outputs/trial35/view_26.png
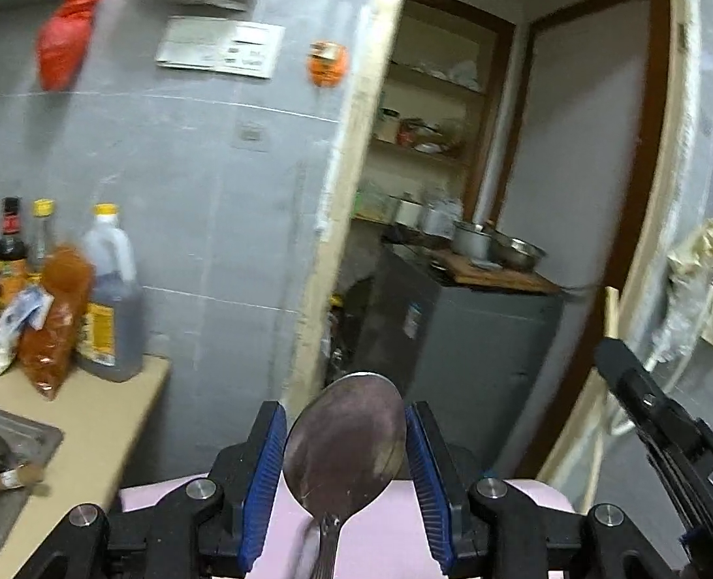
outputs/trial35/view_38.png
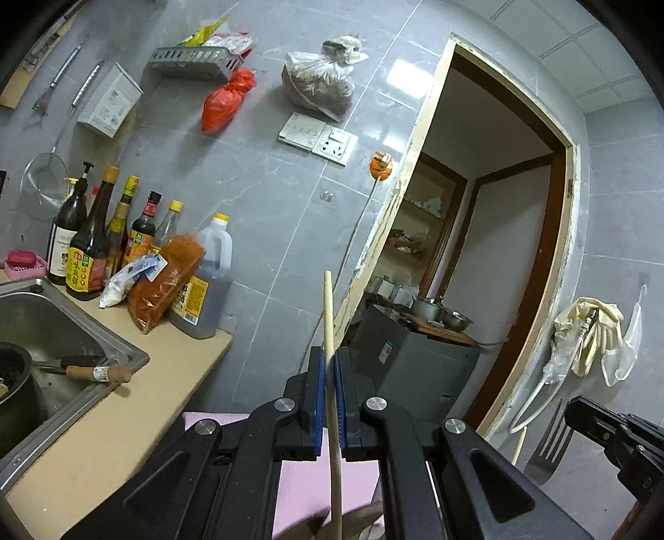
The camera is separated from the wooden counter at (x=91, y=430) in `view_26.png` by 40.6 centimetres.
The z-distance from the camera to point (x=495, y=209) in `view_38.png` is 139.4 centimetres.
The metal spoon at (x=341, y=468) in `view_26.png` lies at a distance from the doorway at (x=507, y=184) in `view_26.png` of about 185.0 centimetres.
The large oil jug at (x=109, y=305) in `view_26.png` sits 47.9 centimetres from the camera.
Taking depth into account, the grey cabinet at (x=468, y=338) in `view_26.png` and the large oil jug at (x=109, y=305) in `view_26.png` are 94.0 centimetres apart.
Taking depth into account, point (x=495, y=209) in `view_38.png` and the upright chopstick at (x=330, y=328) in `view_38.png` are 177.6 centimetres apart.
